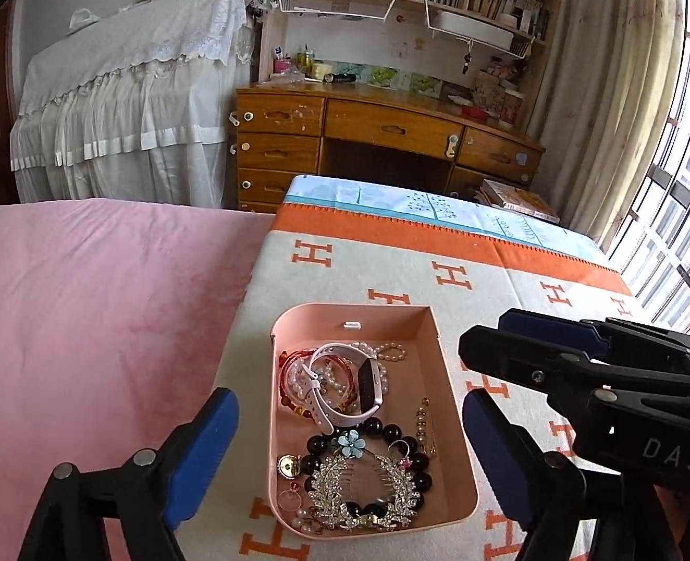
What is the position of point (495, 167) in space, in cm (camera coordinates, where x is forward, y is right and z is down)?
(107.1, 56.5, -44.0)

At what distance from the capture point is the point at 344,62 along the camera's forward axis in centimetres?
131.5

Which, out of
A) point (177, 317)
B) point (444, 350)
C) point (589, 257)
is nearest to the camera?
point (444, 350)

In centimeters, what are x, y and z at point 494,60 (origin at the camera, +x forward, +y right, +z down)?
(117.1, 71.9, -109.4)

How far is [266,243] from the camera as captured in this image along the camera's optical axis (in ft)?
1.280

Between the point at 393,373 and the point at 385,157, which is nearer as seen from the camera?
the point at 393,373

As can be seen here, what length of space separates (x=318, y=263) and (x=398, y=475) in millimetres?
248

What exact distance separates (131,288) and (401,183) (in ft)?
3.902

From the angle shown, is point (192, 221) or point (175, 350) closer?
point (175, 350)

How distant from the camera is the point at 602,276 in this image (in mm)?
459

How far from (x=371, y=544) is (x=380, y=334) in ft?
0.585

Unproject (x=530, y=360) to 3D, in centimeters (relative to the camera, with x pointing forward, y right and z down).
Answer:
(9.4, 6.3, 2.6)

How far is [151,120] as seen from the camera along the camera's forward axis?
96.1 cm

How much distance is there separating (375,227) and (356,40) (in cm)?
135.4

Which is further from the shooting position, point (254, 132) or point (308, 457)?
point (254, 132)

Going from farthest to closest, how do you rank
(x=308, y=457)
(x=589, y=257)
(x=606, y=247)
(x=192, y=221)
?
(x=606, y=247), (x=192, y=221), (x=589, y=257), (x=308, y=457)

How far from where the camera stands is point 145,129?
969 millimetres

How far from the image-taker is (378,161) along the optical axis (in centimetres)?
131.5

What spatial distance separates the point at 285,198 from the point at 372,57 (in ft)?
4.216

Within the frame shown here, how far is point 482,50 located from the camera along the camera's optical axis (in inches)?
45.72

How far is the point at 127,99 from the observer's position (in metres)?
0.910

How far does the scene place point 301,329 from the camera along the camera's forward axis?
267mm

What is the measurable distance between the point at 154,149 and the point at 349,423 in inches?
50.44
